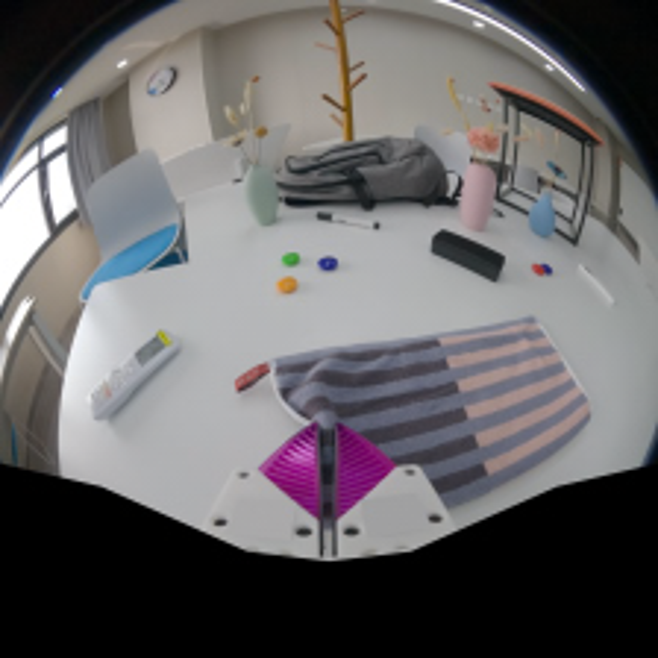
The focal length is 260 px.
Guess how far the spot at (503, 415) is from the lens. [m] Digits only.
0.191
Next, the distance between the spot at (503, 415) and the spot at (154, 365). [m] Digits only.
0.391
How far from the camera would you say the spot at (154, 365) is (m)? Digits only.
0.263
Let me check the distance from the spot at (160, 392) to the spot at (304, 286). [m] Digits only.
0.243
which one closer to camera, the spot at (160, 392) or the spot at (304, 286)?
spot at (160, 392)
Which is the closer of the two, the spot at (389, 442) or the spot at (236, 395)?
spot at (389, 442)
